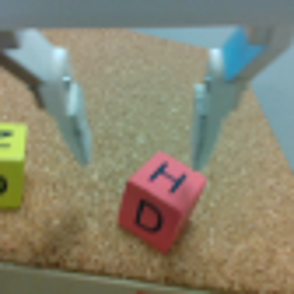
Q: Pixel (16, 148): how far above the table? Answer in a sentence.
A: Pixel (16, 148) is 3.6 cm above the table.
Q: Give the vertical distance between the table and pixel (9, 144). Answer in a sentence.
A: Pixel (9, 144) is 3.6 cm above the table.
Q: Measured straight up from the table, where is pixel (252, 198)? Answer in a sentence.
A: Relative to the table, the height of pixel (252, 198) is 0.0 cm.
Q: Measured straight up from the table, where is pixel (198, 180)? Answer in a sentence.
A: Relative to the table, the height of pixel (198, 180) is 3.7 cm.
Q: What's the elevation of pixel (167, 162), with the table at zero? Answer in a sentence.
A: Relative to the table, the height of pixel (167, 162) is 3.7 cm.
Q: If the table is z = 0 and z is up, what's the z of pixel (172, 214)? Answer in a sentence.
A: Pixel (172, 214) is 3.1 cm above the table.
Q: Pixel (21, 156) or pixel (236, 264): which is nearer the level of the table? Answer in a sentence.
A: Of pixel (21, 156) and pixel (236, 264), pixel (236, 264) is lower.
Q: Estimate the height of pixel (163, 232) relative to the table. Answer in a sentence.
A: Relative to the table, the height of pixel (163, 232) is 1.6 cm.
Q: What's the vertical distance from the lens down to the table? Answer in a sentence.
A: The lens's height over the table is 16.0 cm.
